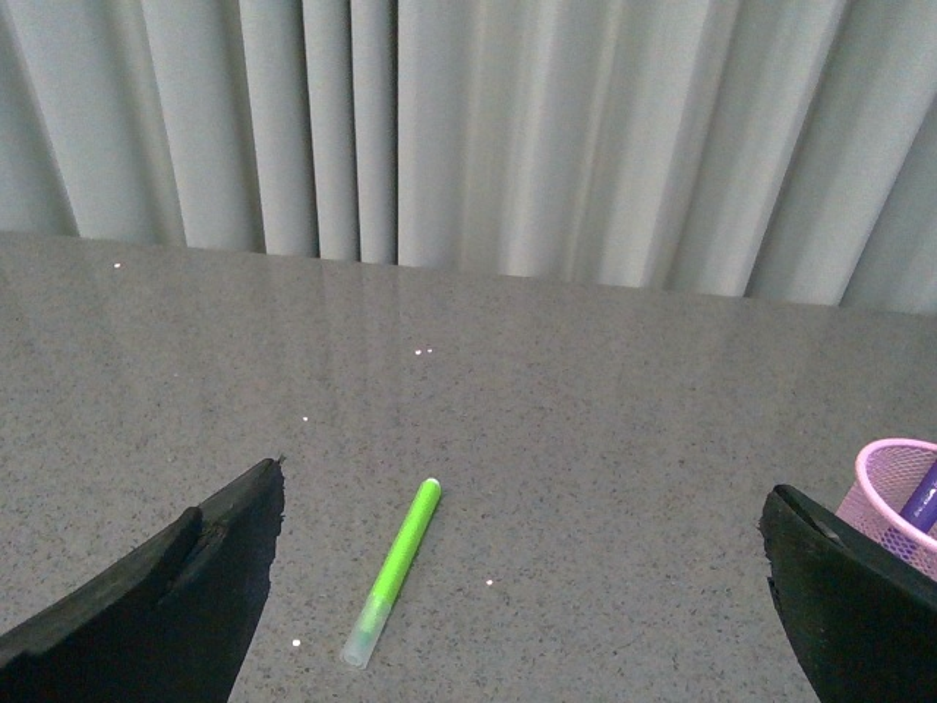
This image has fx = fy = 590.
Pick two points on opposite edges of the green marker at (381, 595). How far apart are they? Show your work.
True span ~ 12.9 cm
Opposite edges: (351, 663), (435, 479)
Span in the image = sqrt((435 - 351)**2 + (663 - 479)**2) = 202 px
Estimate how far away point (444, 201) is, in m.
0.680
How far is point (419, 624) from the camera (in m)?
0.327
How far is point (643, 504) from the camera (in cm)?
41.1
